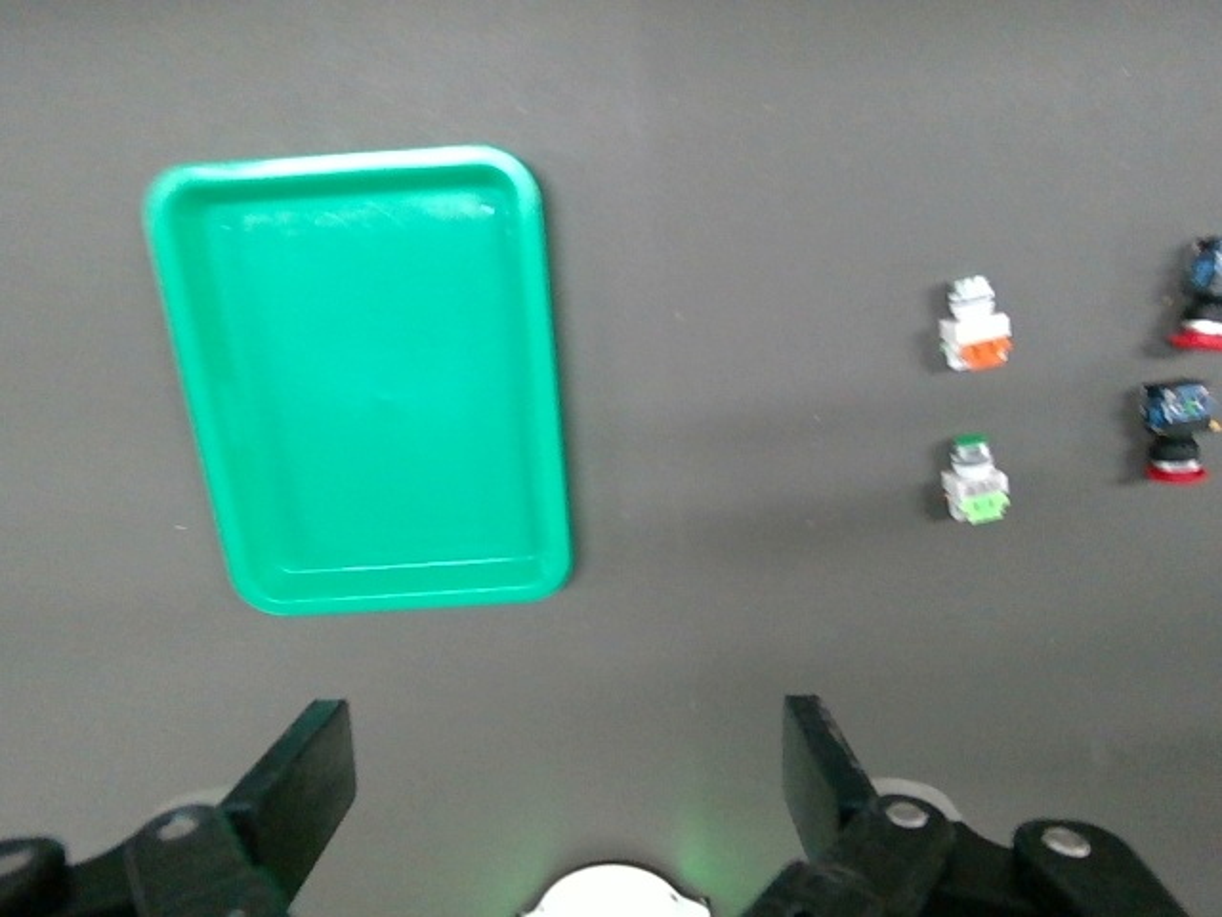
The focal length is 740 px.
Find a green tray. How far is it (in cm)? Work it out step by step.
Pixel: (358, 306)
Opposite edges: (340, 155), (375, 610)
Size in pixels = √((375 − 340)² + (610 − 155)²) = 456 px
Real size ≈ 33.5 cm
Depth = focal length × real size / size in pixels = 740 × 33.5 / 456 = 54.4 cm
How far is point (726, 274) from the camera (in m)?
0.536
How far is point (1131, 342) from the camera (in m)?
0.553
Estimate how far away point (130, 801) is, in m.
0.667
